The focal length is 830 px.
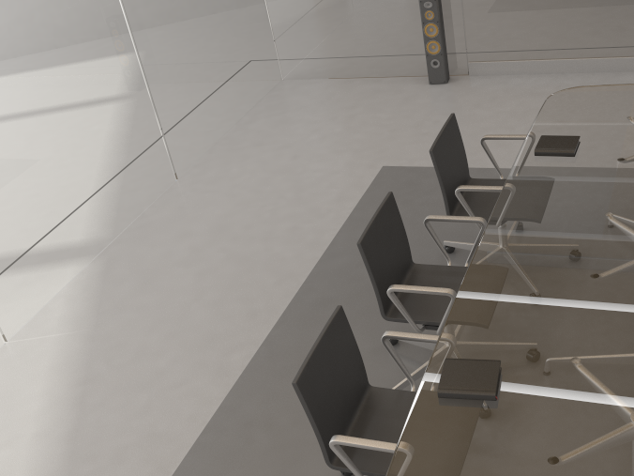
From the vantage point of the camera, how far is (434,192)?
5210mm

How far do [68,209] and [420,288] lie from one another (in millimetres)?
2672

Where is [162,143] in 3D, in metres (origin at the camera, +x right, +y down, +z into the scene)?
(-1.09, -0.67, 5.92)

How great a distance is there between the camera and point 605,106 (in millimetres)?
4150

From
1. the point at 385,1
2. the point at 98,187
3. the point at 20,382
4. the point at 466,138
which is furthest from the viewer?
the point at 385,1

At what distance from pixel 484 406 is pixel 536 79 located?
4438 mm

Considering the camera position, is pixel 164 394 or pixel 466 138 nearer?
pixel 164 394

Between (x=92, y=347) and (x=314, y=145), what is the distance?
95.5 inches

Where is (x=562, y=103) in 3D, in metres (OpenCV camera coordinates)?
(1.27, -0.69, 4.27)

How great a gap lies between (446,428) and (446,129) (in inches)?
78.7

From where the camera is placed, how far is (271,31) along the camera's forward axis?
727cm

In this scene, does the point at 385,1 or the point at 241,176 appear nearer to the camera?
the point at 241,176

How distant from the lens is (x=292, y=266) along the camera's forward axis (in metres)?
4.80

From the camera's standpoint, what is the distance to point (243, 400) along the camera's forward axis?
12.7ft

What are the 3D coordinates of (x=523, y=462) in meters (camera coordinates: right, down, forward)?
(0.58, 0.63, 2.33)

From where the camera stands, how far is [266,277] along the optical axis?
15.6 feet

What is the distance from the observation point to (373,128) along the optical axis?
6233 millimetres

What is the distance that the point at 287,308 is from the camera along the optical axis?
4446mm

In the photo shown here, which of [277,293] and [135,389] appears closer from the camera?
[135,389]

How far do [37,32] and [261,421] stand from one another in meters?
2.62

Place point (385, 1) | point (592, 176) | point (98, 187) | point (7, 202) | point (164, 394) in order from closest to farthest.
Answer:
point (592, 176), point (164, 394), point (7, 202), point (98, 187), point (385, 1)

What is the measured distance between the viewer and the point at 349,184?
18.1 feet

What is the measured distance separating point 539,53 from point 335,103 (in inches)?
65.1
